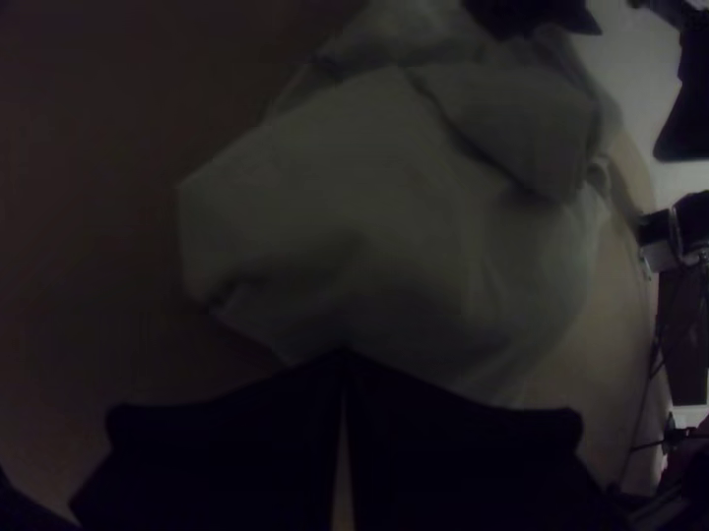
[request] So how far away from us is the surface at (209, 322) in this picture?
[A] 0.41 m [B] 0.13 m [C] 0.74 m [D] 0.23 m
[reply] B
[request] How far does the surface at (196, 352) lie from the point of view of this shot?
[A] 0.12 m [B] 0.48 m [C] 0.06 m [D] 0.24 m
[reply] A
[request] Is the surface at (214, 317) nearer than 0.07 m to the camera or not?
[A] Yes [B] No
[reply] B
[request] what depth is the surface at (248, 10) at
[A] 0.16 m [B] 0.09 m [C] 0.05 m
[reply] A
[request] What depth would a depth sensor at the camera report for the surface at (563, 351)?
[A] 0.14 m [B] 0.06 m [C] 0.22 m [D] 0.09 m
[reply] C
